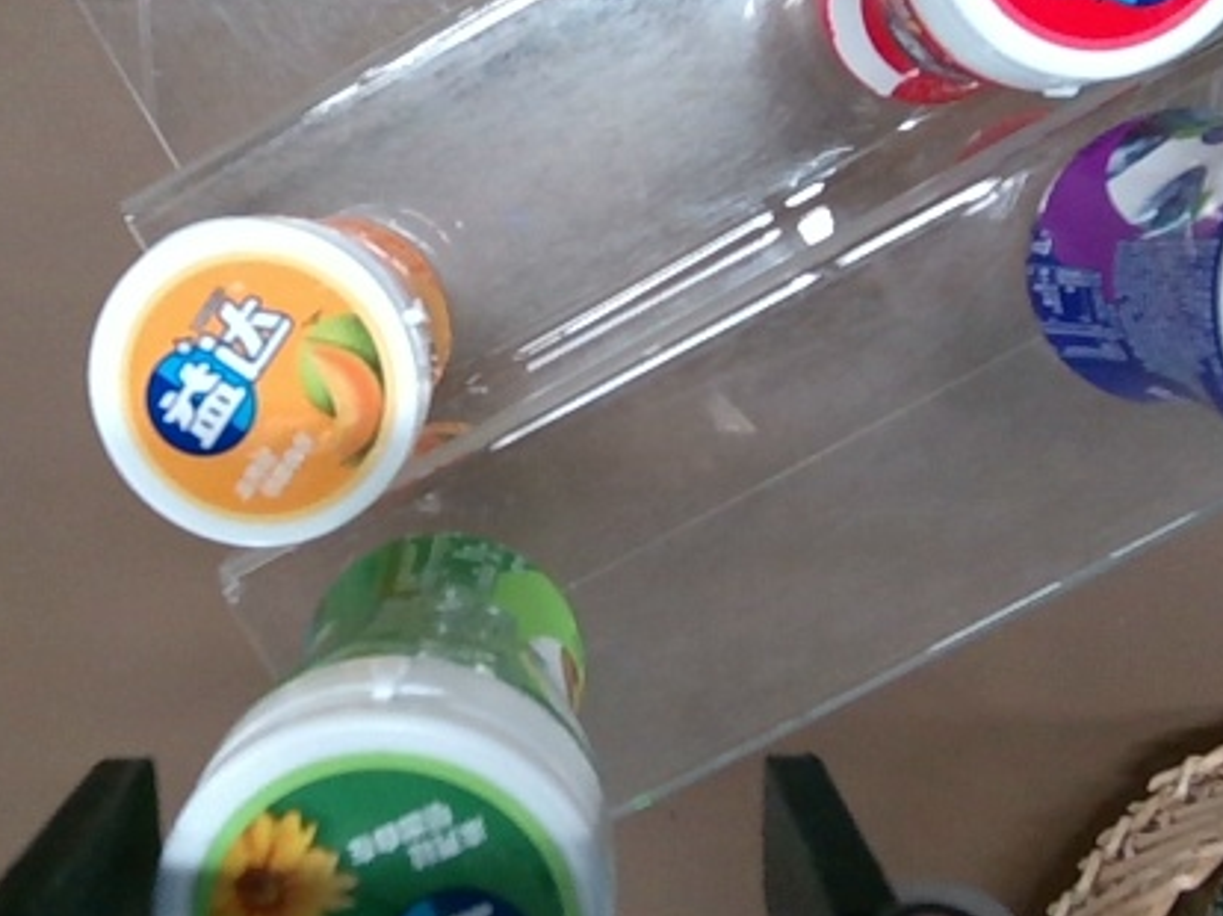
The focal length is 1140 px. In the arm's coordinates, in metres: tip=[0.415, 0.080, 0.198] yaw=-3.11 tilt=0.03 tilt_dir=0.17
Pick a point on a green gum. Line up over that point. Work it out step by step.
Green gum: at (388, 887)
Going straight down, the gripper lands at: (470, 777)
Offset right in the picture ≈ -0.008 m
Offset up in the picture ≈ -0.002 m
Picture right, in the arm's axes = (cos(yaw), sin(yaw)) = (cos(-3.11), sin(-3.11)) = (-1.000, -0.032)
Picture up, in the arm's axes = (-sin(yaw), cos(yaw)) = (0.032, -1.000)
Move = offset right × picture right + offset up × picture up = -0.008 × (-1.000, -0.032) + (-0.002) × (0.032, -1.000) = (0.008, 0.002) m
Goal = tip + move = (0.415, 0.080) + (0.008, 0.002) = (0.423, 0.082) m
Length of the move = √(0.008² + 0.002²) = 0.008 m
Lined up before the move (within 0.02 m)? 0.008 < 0.02, so yes
